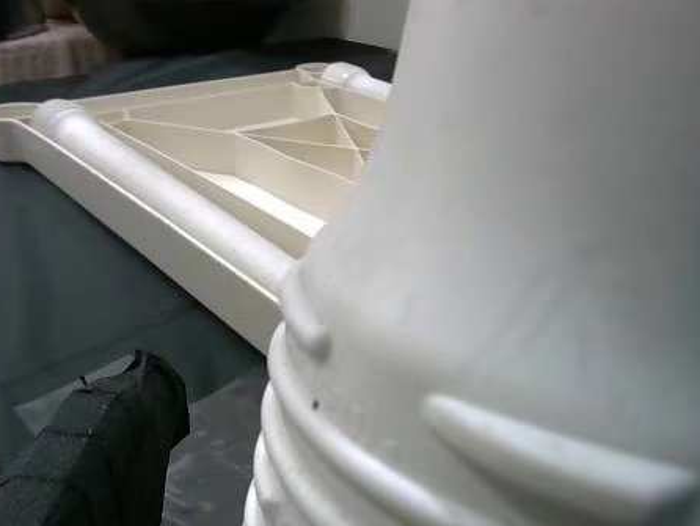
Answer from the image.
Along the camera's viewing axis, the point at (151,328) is 0.305 m out.
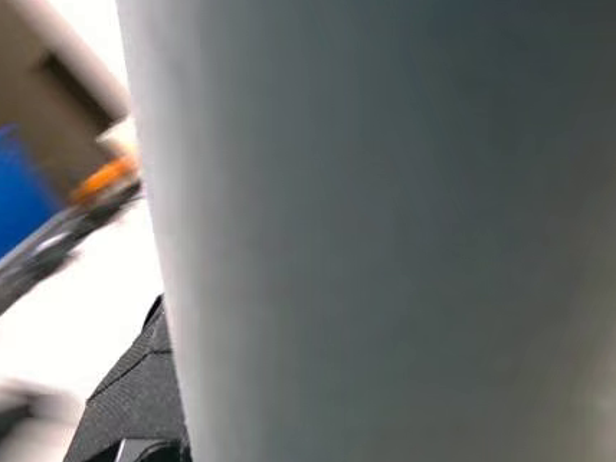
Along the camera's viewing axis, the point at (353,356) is 0.052 m out.
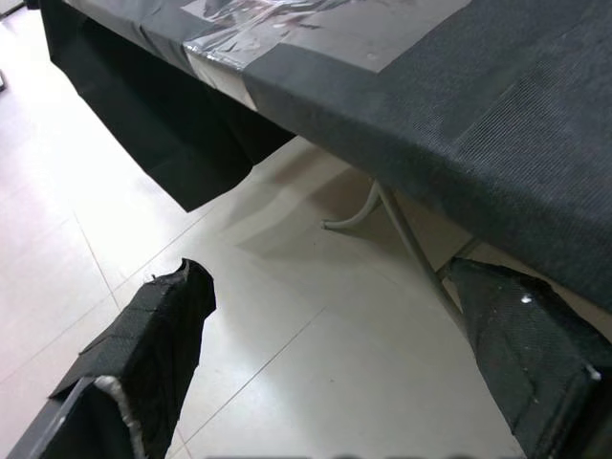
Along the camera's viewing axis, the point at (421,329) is 0.775 m out.
